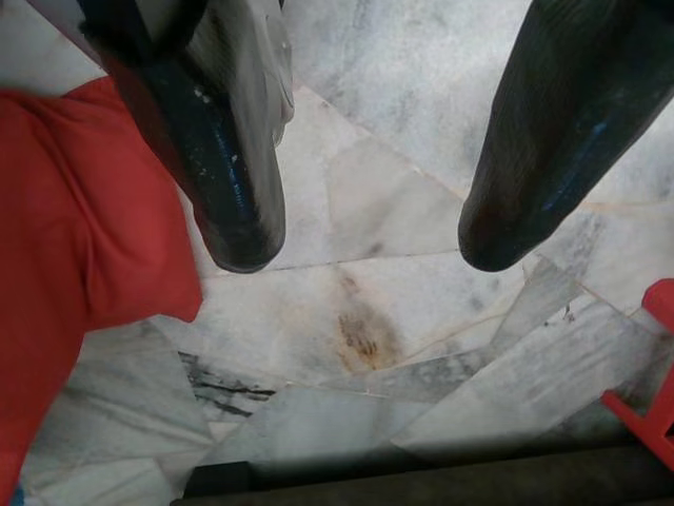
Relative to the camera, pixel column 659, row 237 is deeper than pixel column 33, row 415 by 30.1 centimeters.
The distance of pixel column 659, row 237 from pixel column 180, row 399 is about 92.9 centimeters.
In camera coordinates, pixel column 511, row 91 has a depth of 7.2 centimeters.
